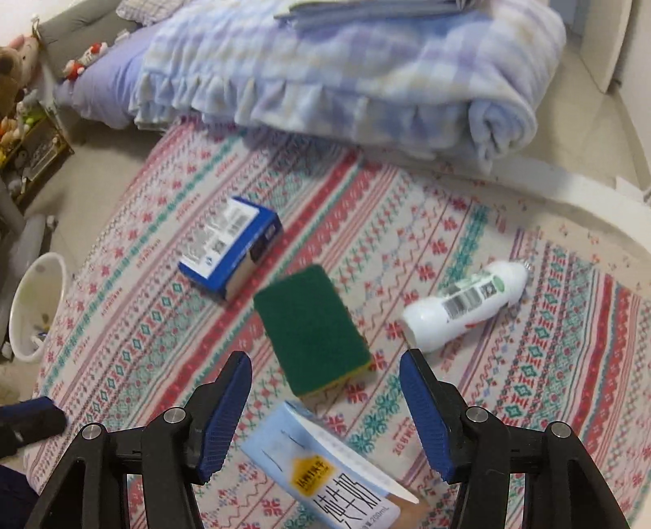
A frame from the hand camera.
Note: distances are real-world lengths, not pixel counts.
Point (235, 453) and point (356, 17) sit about 394 millimeters from each other.
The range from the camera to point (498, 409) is 183 millimeters.
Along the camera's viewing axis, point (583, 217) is 236 millimeters out.
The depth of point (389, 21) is 202 millimeters.
